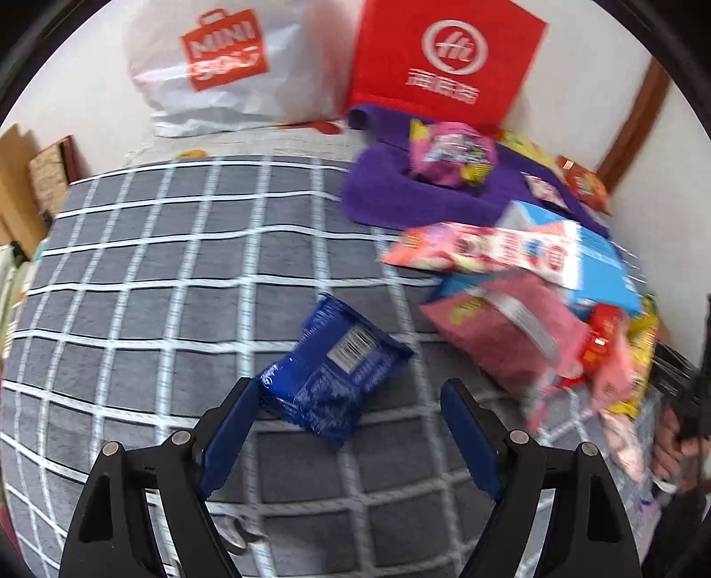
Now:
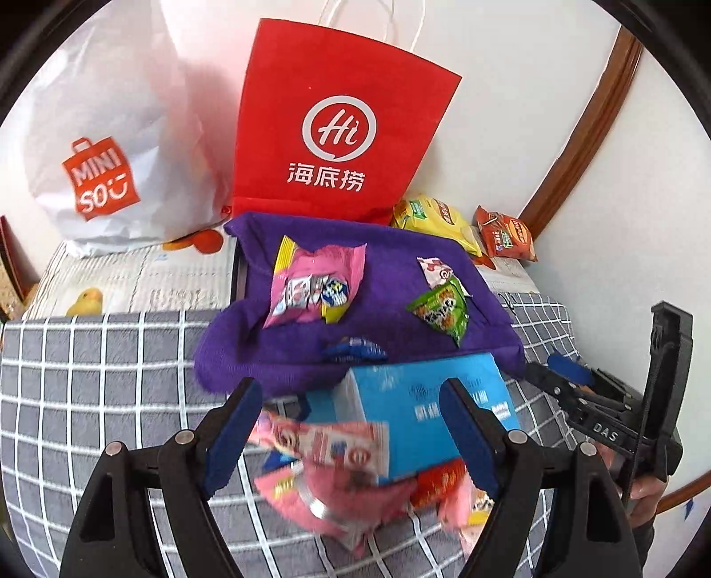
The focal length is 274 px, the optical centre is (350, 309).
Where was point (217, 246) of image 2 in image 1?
[337, 131]
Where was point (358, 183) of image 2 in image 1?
[470, 97]
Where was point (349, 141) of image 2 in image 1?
[464, 59]
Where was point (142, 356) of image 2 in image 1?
[265, 188]
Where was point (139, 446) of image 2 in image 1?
[248, 269]
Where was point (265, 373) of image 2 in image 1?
[433, 191]
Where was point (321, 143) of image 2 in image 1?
[440, 56]
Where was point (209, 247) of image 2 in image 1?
[329, 131]
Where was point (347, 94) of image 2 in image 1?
[462, 19]
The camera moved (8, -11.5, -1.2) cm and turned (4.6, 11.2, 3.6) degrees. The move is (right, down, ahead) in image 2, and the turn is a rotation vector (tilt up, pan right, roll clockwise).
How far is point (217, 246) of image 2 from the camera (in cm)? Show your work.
Same point in image 1: (337, 131)
Lens distortion: too large to triangulate
Estimated depth ≈ 30.4 cm
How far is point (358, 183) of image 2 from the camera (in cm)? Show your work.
Same point in image 1: (470, 97)
Lens distortion: too large to triangulate
Estimated depth ≈ 32.0 cm
